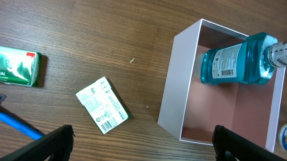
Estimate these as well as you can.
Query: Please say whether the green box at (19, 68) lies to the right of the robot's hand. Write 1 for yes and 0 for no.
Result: 0
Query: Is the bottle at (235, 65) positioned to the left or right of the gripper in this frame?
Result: right
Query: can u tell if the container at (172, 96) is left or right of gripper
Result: right
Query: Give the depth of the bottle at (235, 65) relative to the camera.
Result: approx. 0.235m
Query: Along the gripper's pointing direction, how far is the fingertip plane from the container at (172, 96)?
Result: approx. 0.150m
